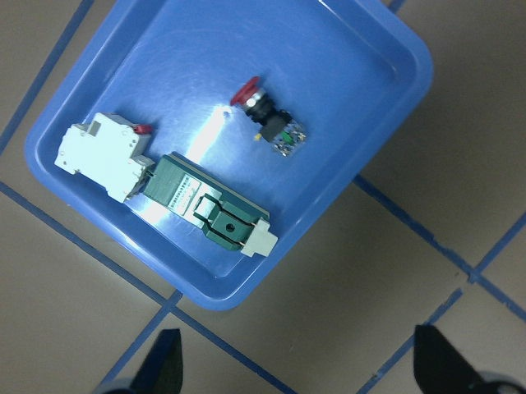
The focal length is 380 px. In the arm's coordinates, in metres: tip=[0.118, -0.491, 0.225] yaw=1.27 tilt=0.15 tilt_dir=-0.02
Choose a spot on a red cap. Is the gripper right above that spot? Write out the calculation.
Red cap: at (249, 89)
Where the gripper would land: (267, 199)
Error right in the image ≈ -0.017 m
Error up in the image ≈ 0.106 m
Image right, in the arm's axes = (cos(yaw), sin(yaw)) = (cos(1.27), sin(1.27)) = (0.296, 0.955)
Image up, in the arm's axes = (-sin(yaw), cos(yaw)) = (-0.955, 0.296)
Move = error right × image right + error up × image up = -0.017 × (0.296, 0.955) + 0.106 × (-0.955, 0.296) = (-0.106, 0.015) m
New position = tip + move = (0.118, -0.491) + (-0.106, 0.015) = (0.012, -0.476) m
Distance to move = √((-0.106)² + 0.015²) = 0.107 m
Lined up (within 0.02 m)? 0.107 ≥ 0.02, so no
